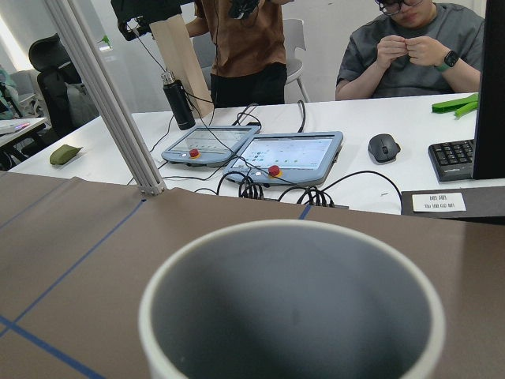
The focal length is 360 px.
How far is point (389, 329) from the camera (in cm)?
12.3
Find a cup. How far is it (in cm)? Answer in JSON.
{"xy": [279, 299], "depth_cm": 15.2}
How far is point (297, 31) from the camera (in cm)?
179.7
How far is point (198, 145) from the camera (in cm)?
123.1
